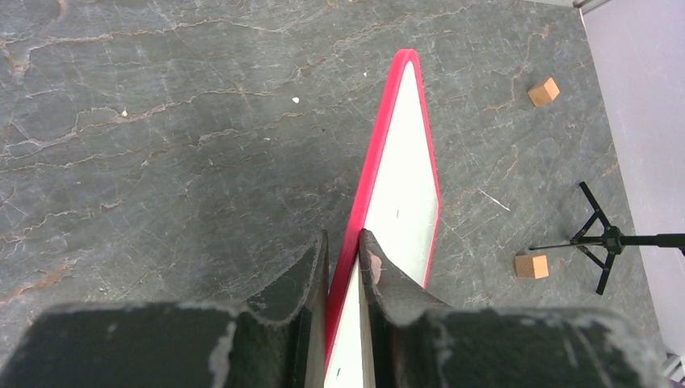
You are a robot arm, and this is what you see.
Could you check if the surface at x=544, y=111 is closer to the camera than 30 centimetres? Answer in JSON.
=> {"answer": false}
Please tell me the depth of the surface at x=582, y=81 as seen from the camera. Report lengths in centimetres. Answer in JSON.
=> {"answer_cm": 64.3}
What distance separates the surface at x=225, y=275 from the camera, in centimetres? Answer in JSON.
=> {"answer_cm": 31.6}
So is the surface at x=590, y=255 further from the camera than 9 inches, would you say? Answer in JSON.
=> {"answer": true}
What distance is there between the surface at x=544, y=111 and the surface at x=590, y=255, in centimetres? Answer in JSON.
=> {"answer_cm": 24.1}
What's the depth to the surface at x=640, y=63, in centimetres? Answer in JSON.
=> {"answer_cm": 64.2}
